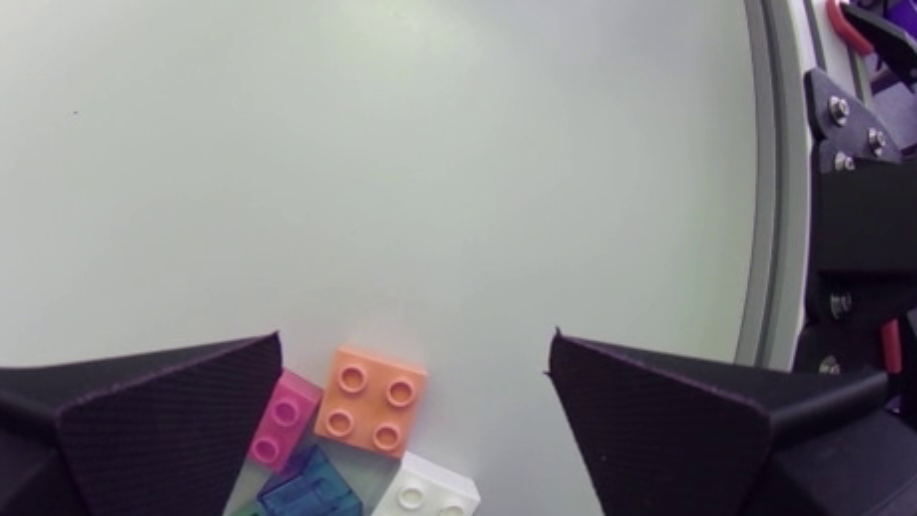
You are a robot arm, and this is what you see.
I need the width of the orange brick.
around 1.2 inches
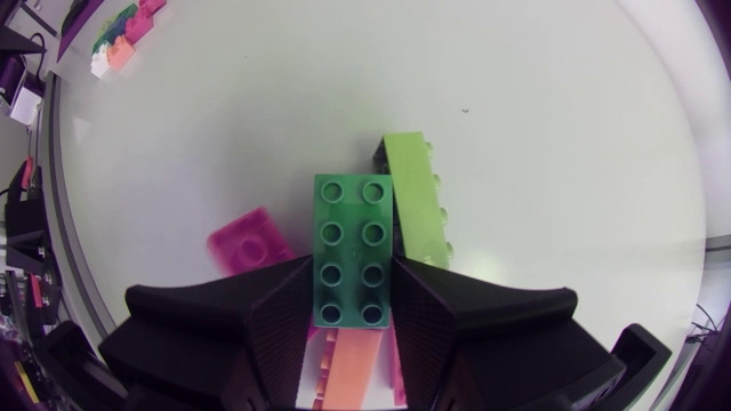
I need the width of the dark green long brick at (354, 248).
around 1.3 inches
